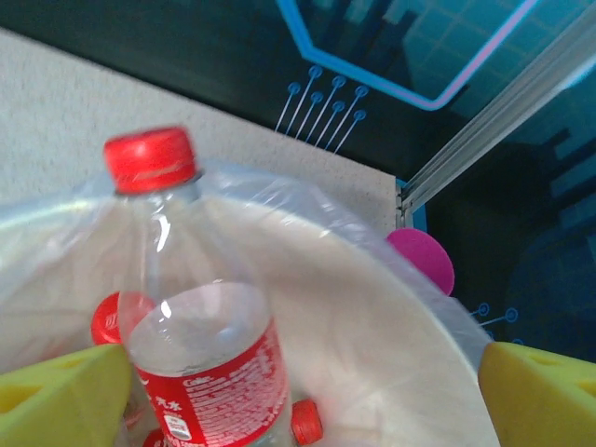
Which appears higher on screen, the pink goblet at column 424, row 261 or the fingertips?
the pink goblet at column 424, row 261
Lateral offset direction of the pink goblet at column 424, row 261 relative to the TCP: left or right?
right
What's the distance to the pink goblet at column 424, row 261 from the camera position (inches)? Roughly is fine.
15
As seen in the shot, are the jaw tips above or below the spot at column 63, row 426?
above
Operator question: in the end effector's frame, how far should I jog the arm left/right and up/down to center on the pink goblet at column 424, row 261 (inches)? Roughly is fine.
right by 5; down by 5
